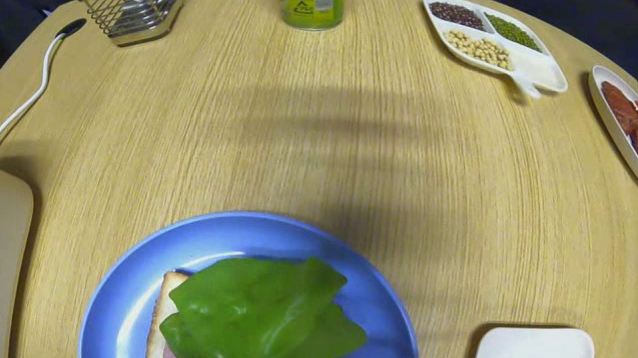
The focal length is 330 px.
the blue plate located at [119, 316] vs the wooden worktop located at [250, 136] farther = wooden worktop
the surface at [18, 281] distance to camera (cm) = 18.8
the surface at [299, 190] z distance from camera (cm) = 23.2
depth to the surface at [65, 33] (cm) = 35.1
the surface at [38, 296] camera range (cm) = 18.5
